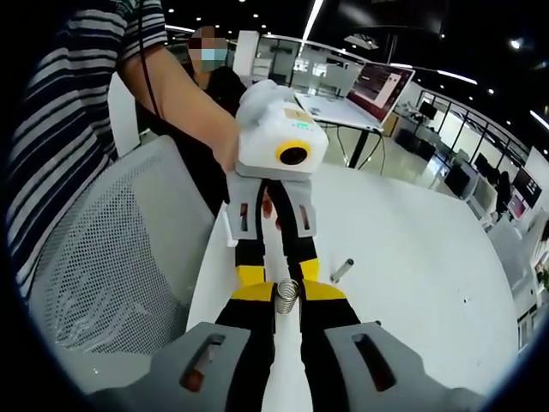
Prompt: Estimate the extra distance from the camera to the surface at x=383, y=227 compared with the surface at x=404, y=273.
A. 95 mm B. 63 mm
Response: A. 95 mm

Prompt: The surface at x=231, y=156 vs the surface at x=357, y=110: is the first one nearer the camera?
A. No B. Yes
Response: B. Yes

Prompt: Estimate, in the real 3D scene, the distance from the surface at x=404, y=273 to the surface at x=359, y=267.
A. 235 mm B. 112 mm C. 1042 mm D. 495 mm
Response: B. 112 mm

